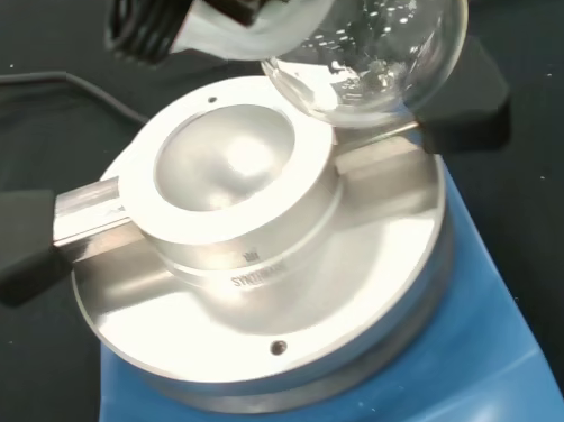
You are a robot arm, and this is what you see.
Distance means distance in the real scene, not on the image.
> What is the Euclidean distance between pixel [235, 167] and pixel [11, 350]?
Around 19.2 centimetres.
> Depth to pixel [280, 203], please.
Around 21.8 centimetres.
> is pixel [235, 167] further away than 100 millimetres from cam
Yes.
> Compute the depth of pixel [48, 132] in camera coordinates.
Around 47.4 centimetres.
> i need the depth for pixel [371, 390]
Around 23.6 centimetres.
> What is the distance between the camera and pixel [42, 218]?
Around 24.8 centimetres.
